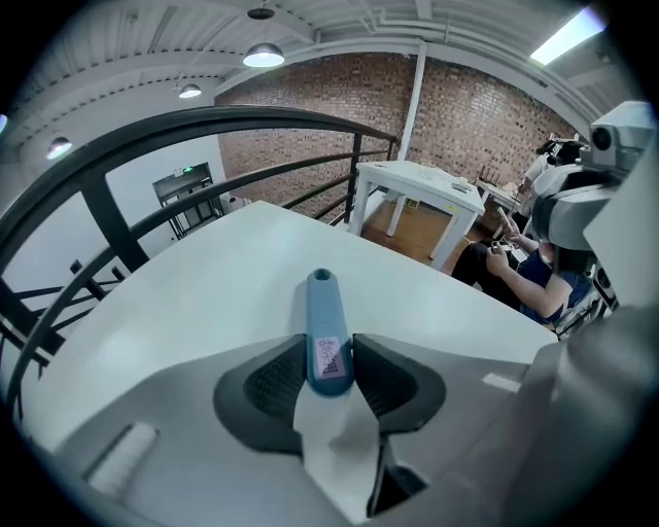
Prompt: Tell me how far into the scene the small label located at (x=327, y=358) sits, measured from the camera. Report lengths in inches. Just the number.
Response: 4

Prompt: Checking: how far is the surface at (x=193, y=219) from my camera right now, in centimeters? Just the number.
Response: 374

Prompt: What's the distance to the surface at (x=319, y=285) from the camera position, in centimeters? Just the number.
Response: 13

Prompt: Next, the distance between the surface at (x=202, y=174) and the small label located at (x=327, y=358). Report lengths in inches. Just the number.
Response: 224

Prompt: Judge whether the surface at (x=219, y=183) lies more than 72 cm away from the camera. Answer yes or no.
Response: No

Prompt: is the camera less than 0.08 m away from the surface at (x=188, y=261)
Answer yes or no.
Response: No

